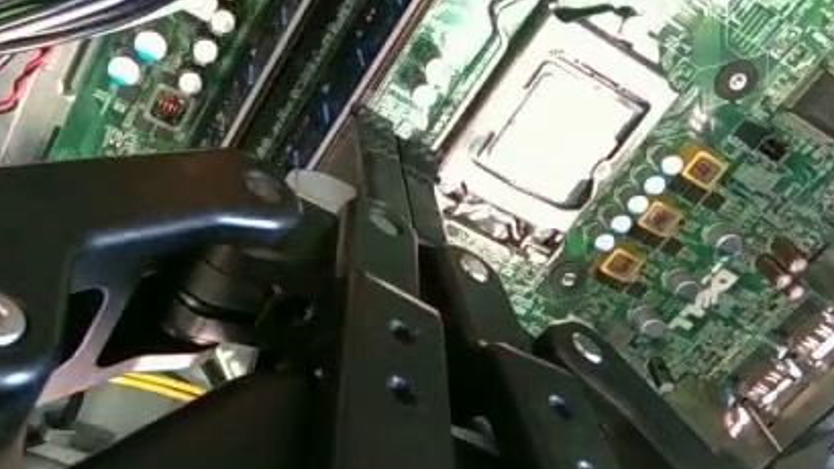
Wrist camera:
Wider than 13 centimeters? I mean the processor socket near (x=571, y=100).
no
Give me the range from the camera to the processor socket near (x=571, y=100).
I'd estimate 0.216 meters.
